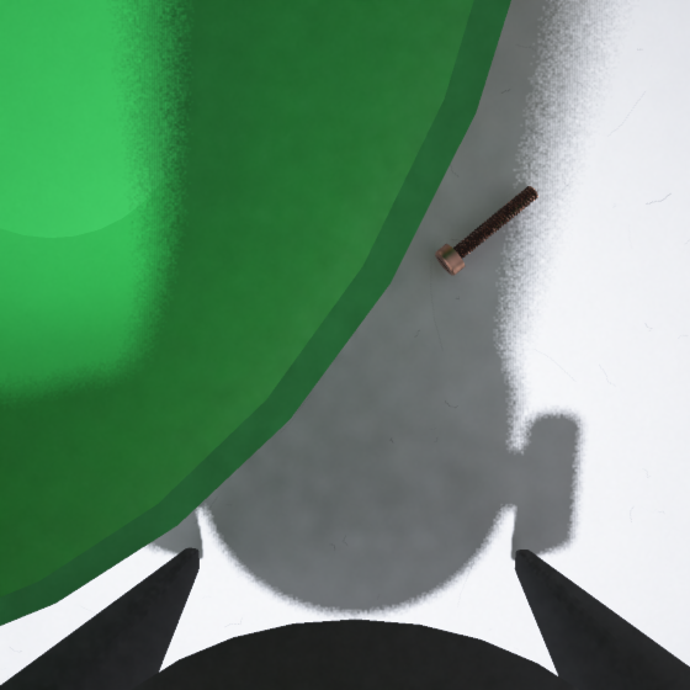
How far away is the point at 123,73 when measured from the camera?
0.103 m

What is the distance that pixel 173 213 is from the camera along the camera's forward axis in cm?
10.6

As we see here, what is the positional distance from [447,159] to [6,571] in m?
0.066

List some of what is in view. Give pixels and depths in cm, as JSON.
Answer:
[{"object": "bolt", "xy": [483, 231], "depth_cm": 10.5}]

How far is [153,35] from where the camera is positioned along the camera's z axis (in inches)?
4.00

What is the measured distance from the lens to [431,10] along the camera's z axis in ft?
0.168

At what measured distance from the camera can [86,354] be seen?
0.096 m

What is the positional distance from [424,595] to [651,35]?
0.158 metres

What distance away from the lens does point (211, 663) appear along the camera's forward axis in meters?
0.047

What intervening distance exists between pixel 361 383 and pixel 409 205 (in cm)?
8.2

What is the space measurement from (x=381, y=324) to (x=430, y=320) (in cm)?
1.3

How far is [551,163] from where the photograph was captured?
108mm

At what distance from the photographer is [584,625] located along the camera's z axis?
0.279 feet

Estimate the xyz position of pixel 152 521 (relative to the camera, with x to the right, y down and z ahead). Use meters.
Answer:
(-0.020, 0.018, 0.044)

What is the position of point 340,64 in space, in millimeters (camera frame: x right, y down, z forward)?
(-1, -50, 76)
